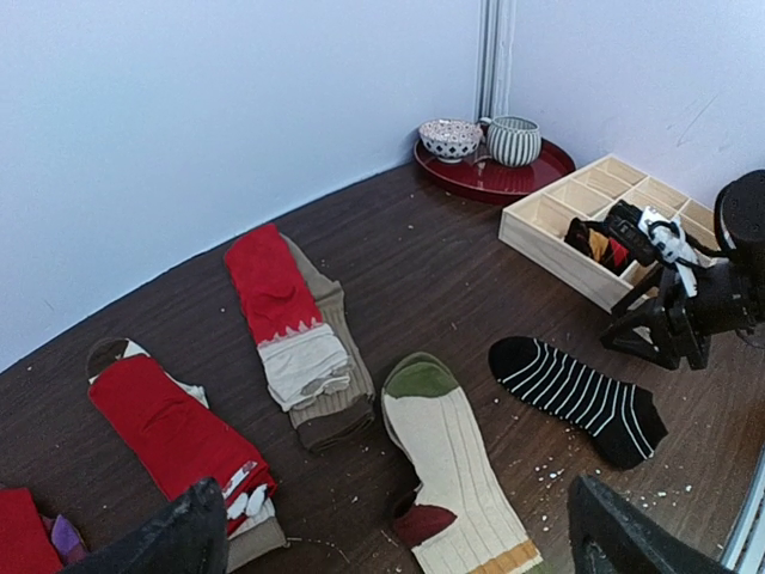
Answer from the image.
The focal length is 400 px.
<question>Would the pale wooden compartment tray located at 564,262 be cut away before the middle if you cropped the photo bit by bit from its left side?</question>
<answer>No.</answer>
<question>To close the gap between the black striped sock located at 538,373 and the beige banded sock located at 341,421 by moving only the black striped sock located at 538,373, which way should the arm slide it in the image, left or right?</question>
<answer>Left.</answer>
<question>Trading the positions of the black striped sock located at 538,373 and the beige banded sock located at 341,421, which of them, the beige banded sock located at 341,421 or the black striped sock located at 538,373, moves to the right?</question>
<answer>The beige banded sock.</answer>
